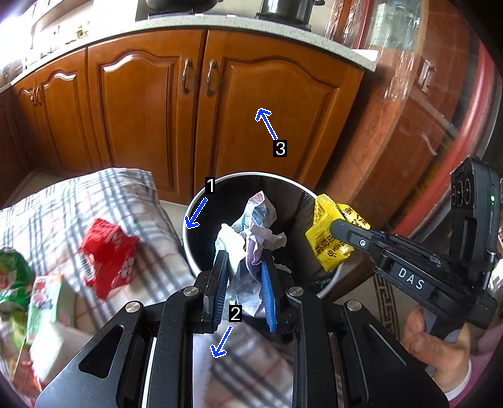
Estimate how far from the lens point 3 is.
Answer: Measured from the camera, point 3 is 513 mm away.
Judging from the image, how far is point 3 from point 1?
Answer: The segment joining point 3 and point 1 has a length of 439 mm.
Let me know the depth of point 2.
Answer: From where the picture was taken, point 2 is about 134 mm away.
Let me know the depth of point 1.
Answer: Point 1 has a depth from the camera of 214 mm.
